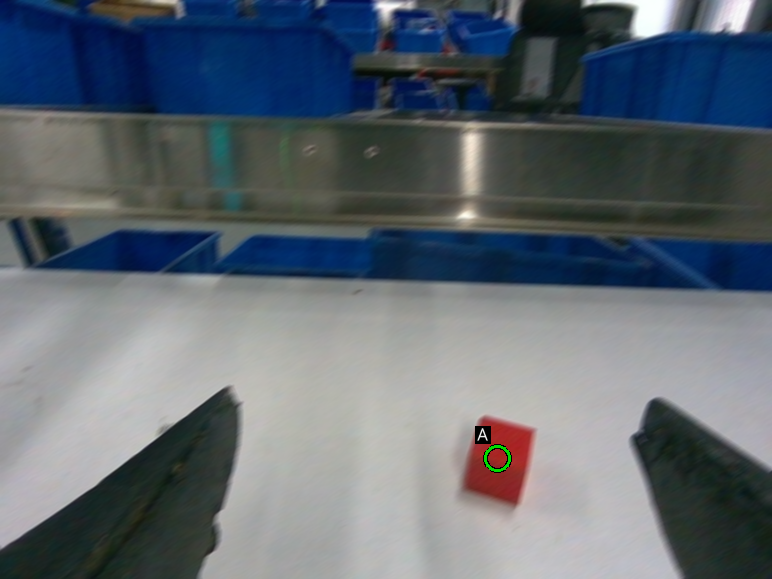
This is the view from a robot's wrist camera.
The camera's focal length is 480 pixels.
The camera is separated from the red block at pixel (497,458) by 29.1 cm.
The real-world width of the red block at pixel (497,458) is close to 3.4 cm.
